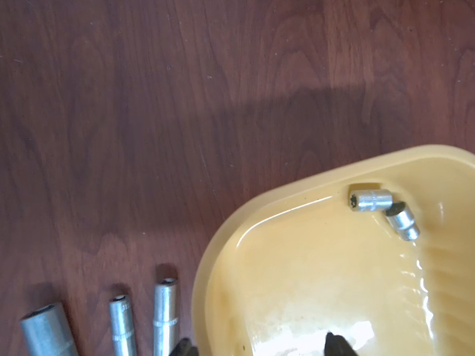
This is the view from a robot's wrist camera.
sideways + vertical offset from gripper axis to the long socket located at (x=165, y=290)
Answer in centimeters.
left: 6.0, then down: 3.5
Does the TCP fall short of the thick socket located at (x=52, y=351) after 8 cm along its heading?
No
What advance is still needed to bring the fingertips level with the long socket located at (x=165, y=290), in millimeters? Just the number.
56
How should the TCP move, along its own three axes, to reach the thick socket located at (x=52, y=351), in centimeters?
left: 12.1, then down: 5.6, then forward: 3.3
